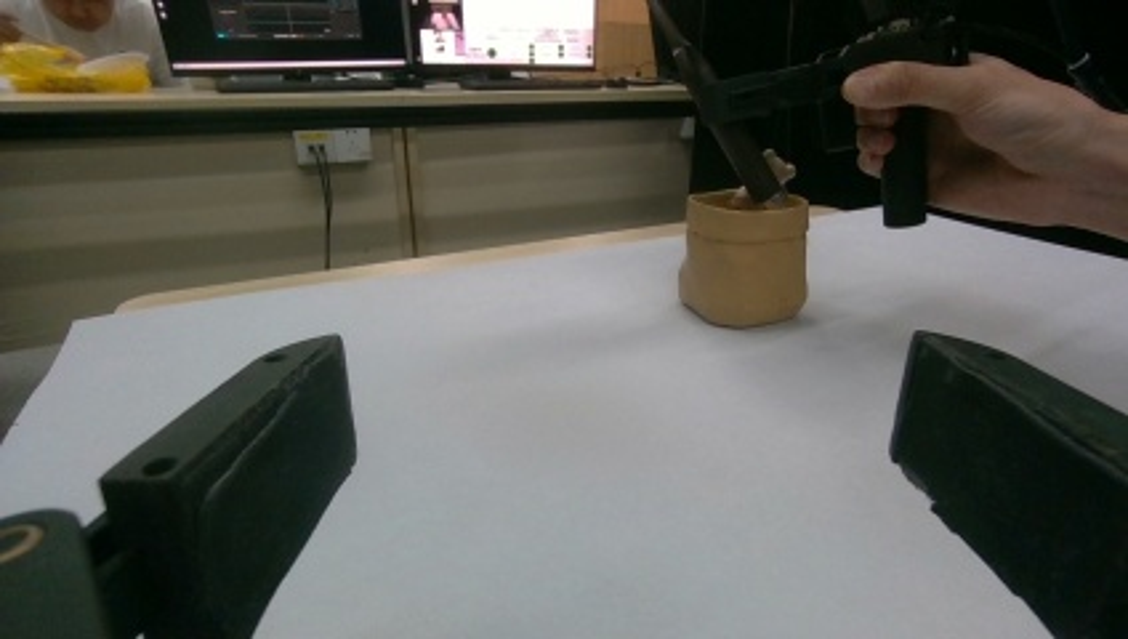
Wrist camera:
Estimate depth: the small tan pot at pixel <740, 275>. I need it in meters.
0.365 meters.

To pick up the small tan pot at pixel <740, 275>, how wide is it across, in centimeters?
7.6 centimeters.

